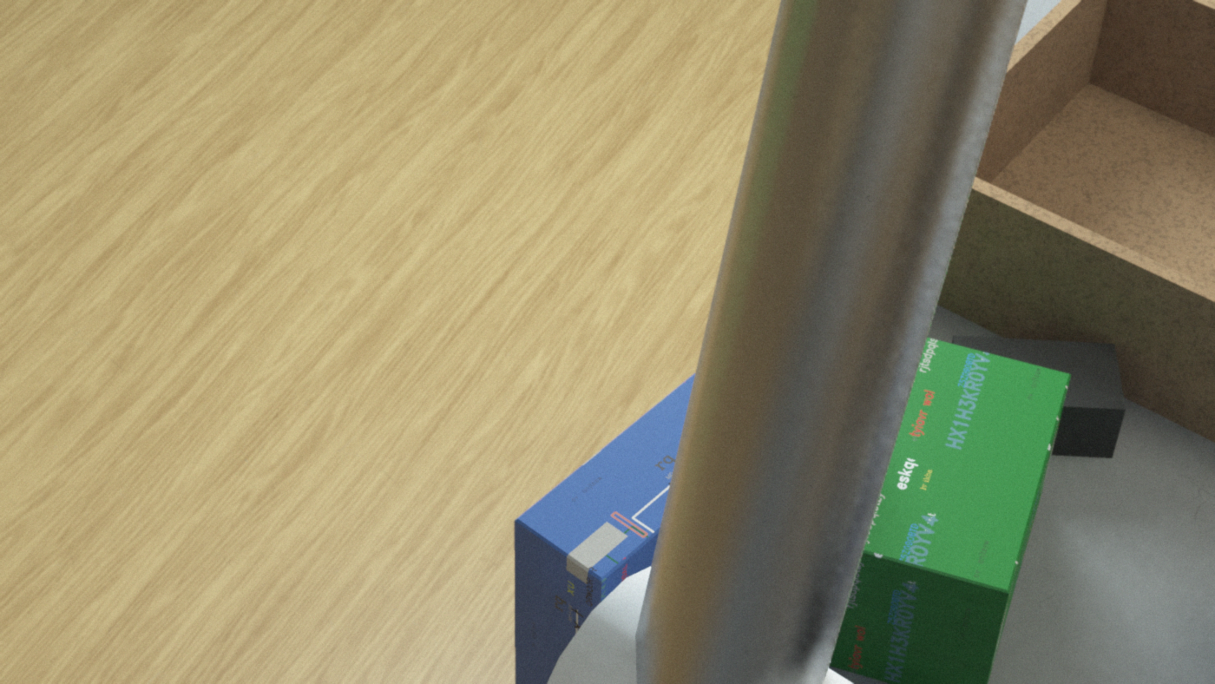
further back: the spot at pixel [184, 602] or the box at [952, 519]	The spot at pixel [184, 602]
estimated 3D distance, the spot at pixel [723, 200] to the box at [952, 519]	1.31 metres
depth reading for the spot at pixel [723, 200]	2.13 metres
the spot at pixel [508, 635] depth	1.74 metres
range to the spot at pixel [755, 648]	0.58 metres
the spot at pixel [60, 187]–the spot at pixel [759, 50] distance	0.73 metres
straight-line distance the spot at pixel [508, 635] to the spot at pixel [1, 661]	0.40 metres
true distance the spot at pixel [755, 648] to the spot at pixel [184, 602]	1.24 metres
